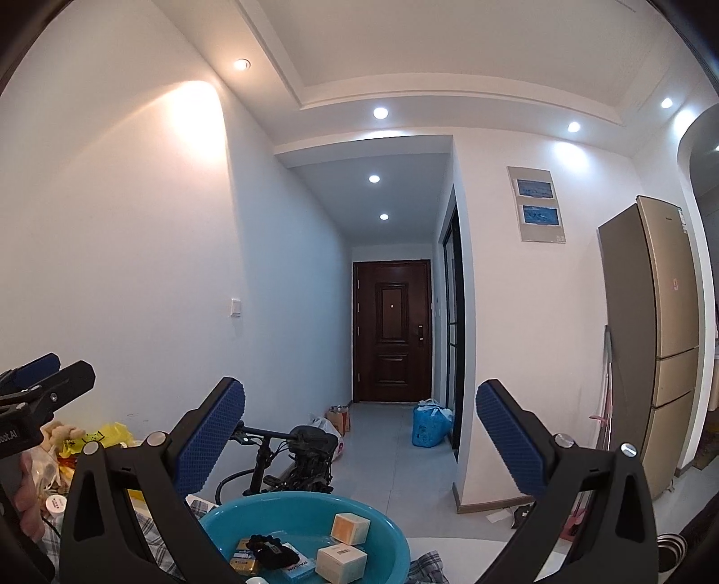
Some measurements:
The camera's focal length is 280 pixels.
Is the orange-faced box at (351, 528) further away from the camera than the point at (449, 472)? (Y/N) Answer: N
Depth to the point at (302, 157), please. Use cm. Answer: Roughly 179.7 cm.
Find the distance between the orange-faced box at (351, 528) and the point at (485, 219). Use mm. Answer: Around 1530 mm, point to point.
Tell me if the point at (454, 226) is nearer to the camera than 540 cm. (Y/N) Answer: Y
